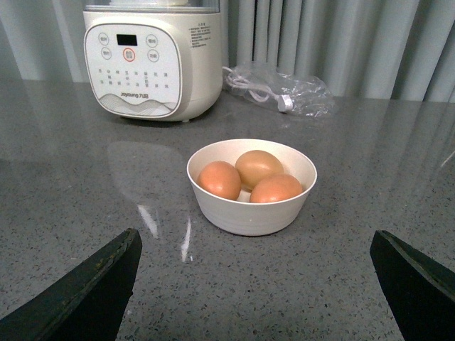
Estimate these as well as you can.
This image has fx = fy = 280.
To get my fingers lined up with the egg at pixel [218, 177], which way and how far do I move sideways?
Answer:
17 mm to the left
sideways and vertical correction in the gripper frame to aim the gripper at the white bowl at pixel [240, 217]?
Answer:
2 mm to the right, 73 mm down
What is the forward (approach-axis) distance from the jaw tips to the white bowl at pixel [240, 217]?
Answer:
~103 mm
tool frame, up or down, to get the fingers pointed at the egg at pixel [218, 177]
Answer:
down
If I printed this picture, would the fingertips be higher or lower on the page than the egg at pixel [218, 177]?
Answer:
lower
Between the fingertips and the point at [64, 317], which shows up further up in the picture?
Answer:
the fingertips
